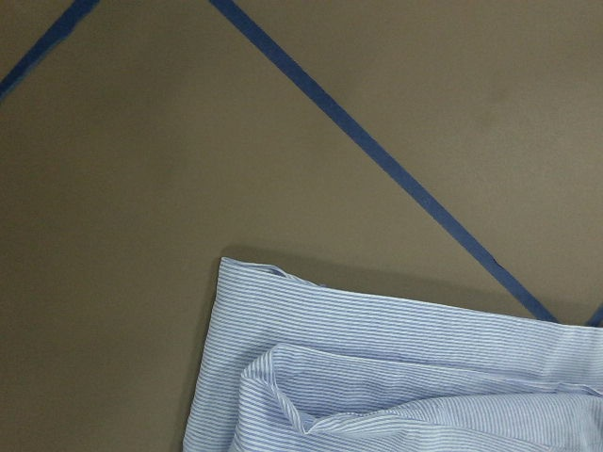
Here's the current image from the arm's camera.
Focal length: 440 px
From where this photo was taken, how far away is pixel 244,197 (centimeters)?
approx. 27.1 cm

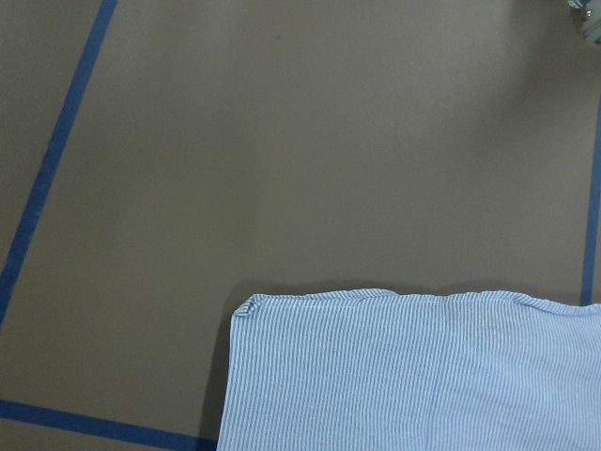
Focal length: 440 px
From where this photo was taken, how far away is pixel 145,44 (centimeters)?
approx. 30.4 cm

